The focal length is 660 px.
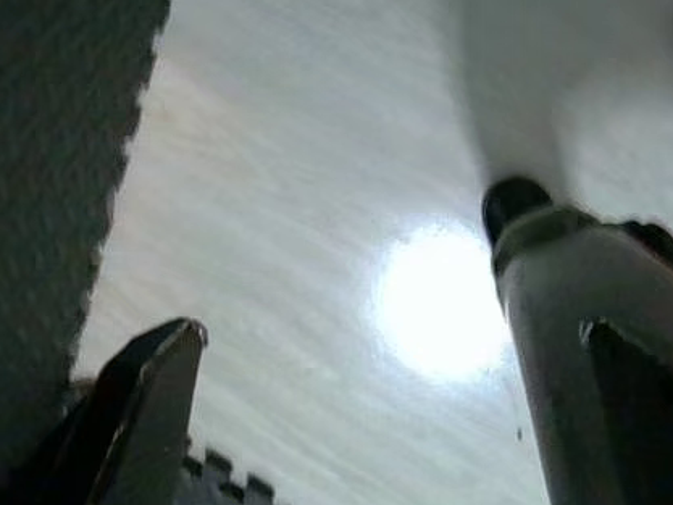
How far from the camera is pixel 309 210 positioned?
0.605 meters

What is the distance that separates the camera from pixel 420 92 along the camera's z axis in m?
0.561

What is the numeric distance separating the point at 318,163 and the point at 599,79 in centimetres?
25.0

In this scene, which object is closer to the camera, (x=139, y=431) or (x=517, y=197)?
(x=139, y=431)

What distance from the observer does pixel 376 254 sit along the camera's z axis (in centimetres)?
60.6

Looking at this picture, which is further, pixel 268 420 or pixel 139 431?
pixel 268 420

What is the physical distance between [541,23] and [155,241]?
0.399 m

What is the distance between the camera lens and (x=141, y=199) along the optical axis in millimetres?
625

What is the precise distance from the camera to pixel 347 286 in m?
0.619

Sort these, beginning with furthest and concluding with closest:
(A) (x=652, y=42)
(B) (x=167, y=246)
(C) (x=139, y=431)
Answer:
(B) (x=167, y=246)
(A) (x=652, y=42)
(C) (x=139, y=431)

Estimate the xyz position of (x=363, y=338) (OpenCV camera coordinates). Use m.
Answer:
(0.026, 0.081, 0.631)

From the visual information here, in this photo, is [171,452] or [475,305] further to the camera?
[475,305]

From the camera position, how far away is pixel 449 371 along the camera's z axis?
62.6 cm

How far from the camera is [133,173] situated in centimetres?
61.8

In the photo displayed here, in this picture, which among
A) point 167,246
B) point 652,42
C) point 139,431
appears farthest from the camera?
point 167,246

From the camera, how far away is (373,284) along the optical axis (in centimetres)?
61.5

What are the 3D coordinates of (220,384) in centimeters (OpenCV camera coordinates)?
(-11.6, 13.2, 66.5)

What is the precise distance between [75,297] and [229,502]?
0.290 metres

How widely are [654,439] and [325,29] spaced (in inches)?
20.55

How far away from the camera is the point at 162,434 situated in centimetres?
9.0

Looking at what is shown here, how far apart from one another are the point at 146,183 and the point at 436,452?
384 millimetres

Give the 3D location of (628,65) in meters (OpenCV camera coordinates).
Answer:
(0.244, -0.156, 0.539)

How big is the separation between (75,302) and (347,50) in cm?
32.6
